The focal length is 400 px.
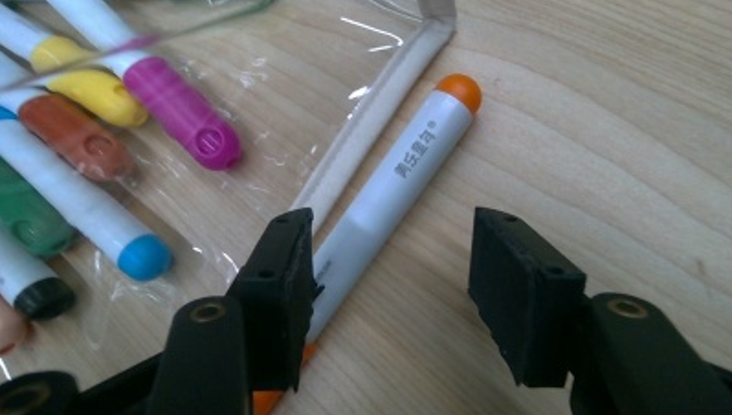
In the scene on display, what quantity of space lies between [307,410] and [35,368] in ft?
0.325

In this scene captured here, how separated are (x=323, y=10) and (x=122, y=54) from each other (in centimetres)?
7.4

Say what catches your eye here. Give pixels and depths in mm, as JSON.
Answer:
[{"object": "orange-capped cylindrical marker", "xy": [402, 175], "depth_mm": 114}]

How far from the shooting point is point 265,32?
0.148m

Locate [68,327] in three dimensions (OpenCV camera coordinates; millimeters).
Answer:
(-104, 42, 136)

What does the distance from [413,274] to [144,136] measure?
11.2 cm

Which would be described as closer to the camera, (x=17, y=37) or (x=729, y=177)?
(x=729, y=177)

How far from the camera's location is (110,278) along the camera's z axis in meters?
0.137

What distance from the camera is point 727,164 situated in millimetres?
111

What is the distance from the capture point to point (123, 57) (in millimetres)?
138

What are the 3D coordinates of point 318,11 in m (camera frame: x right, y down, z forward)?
(-0.018, -0.072, 0.146)

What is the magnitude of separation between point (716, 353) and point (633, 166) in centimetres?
5.2

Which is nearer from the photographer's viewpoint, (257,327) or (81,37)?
(257,327)

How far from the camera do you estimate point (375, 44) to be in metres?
0.139

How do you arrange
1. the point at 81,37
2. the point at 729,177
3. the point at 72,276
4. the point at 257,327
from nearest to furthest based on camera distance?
the point at 257,327
the point at 729,177
the point at 72,276
the point at 81,37

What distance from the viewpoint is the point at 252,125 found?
140mm

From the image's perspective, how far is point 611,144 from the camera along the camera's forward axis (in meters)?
0.118

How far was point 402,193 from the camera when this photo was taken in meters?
0.115
